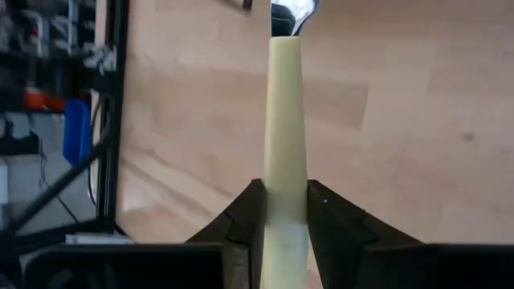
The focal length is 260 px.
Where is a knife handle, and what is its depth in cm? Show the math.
Position in the image: (286, 233)
Edges: (264, 162), (305, 162)
Size in pixels = 305 - 264 = 41 px
Actual size ≈ 1.6 cm
Distance = focal length · actual size / size in pixels = 260 · 1.6 / 41 = 10.1 cm
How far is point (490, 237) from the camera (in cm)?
21.9
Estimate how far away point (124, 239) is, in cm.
61.8
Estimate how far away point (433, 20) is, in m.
0.236
